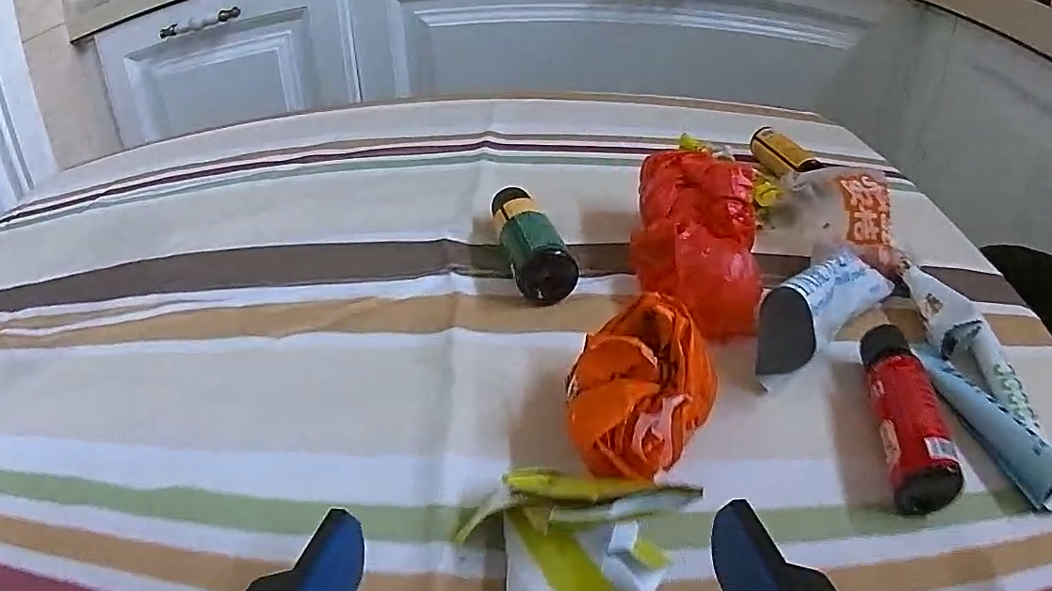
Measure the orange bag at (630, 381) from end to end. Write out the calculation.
Real size ≈ 4.0 cm
Edge pixels: (593, 333), (683, 448)
Apparent size = √((683 - 593)² + (448 - 333)²) = 146 px
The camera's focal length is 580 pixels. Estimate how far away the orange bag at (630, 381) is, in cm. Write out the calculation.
Depth = focal length × real size / apparent size = 580 × 4.0 / 146 = 15.9 cm
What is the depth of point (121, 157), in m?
0.40
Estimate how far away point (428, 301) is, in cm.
22.2
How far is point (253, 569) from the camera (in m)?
0.14
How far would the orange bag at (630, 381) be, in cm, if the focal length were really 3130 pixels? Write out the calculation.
Depth = focal length × real size / apparent size = 3130 × 4.0 / 146 = 85.8 cm
